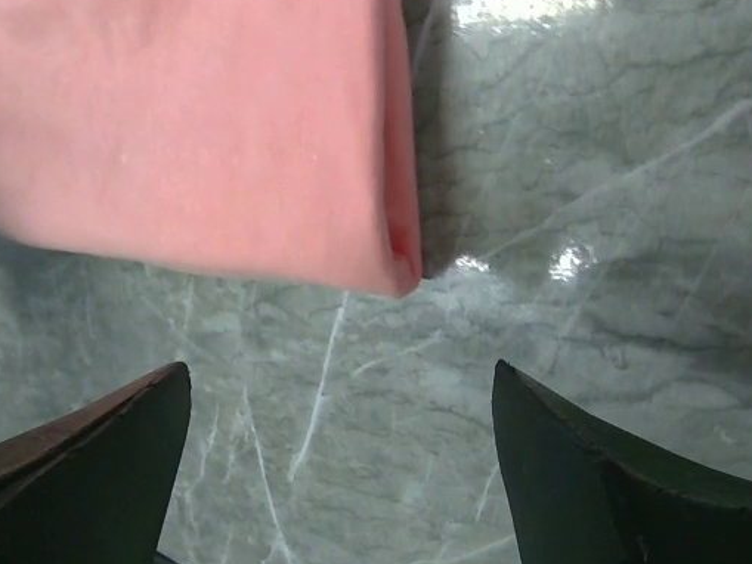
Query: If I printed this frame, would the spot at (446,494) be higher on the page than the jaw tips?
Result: no
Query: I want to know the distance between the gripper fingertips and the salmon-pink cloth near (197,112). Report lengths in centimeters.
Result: about 10.6 cm
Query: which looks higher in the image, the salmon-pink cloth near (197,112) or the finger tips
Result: the salmon-pink cloth near (197,112)
